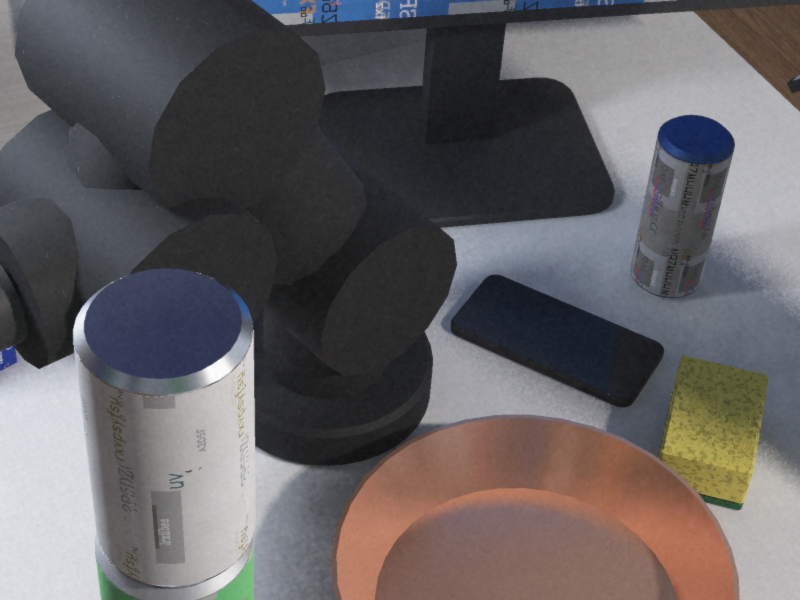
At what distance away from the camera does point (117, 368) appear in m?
0.584

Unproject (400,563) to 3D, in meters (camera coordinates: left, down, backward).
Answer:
(0.000, 0.162, -1.007)

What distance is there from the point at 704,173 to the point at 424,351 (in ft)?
0.742

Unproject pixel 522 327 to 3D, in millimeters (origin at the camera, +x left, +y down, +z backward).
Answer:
(-87, 19, -1156)

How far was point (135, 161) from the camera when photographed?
790 mm

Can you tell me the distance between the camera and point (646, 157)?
1317 millimetres

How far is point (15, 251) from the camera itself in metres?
0.803

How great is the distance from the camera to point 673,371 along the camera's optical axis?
114.4cm

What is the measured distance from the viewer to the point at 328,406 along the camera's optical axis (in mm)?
1056

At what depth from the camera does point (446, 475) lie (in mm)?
1041

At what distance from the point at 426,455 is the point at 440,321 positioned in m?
0.161

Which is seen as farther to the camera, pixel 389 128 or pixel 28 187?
pixel 389 128

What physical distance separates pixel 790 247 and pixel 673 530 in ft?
1.058

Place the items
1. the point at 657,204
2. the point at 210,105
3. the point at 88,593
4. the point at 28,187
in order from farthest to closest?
the point at 657,204
the point at 88,593
the point at 28,187
the point at 210,105

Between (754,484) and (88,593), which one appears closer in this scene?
(88,593)

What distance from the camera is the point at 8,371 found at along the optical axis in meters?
1.111

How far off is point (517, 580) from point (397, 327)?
172 mm
